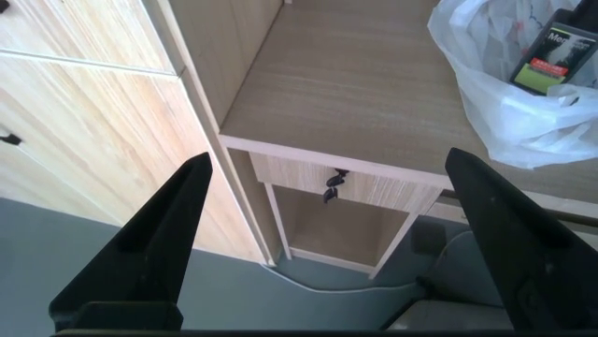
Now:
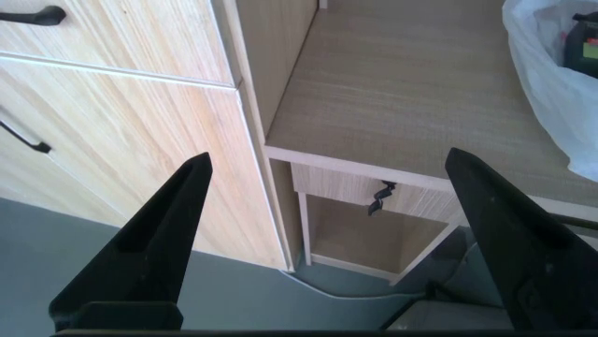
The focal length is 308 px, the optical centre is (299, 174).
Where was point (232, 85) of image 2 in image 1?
[173, 73]
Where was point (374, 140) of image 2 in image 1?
[325, 129]
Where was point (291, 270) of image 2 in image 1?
[271, 263]
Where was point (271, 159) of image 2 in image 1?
[229, 148]
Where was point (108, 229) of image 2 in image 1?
[92, 224]
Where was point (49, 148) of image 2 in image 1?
[19, 140]
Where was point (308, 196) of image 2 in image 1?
[274, 186]
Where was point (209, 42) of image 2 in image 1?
[145, 30]
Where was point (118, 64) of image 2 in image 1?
[66, 53]
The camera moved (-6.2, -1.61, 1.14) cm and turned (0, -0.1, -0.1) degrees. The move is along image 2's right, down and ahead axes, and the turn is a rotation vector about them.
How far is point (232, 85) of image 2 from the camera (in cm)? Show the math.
Match in image 1: (173, 73)
Lens distortion: small
Corrected for the turn = (173, 73) rotated by (0, 0.1, 0.1) degrees = (174, 73)
Shift in x = 174 - 232 = -58 px
Pixels from centre = 174 - 299 = -125 px
Depth = (focal length * move right - pixels from centre * move ahead) / shift = (308 * (-6.2) - (-125) * 1.14) / (-58) = (-1909.6 - (-142.5)) / (-58) = -1767.1 / (-58) = 30.5 cm
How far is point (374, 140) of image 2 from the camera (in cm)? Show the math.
Match in image 1: (325, 129)
Lens distortion: small
Corrected for the turn = (325, 129) rotated by (0, 0.1, 0.1) degrees = (326, 129)
Shift in x = 326 - 374 = -48 px
Pixels from centre = 326 - 299 = 27 px
Depth = (focal length * move right - pixels from centre * move ahead) / shift = (308 * (-6.2) - 27 * 1.14) / (-48) = (-1909.6 - 30.78) / (-48) = -1940.38 / (-48) = 40.4 cm
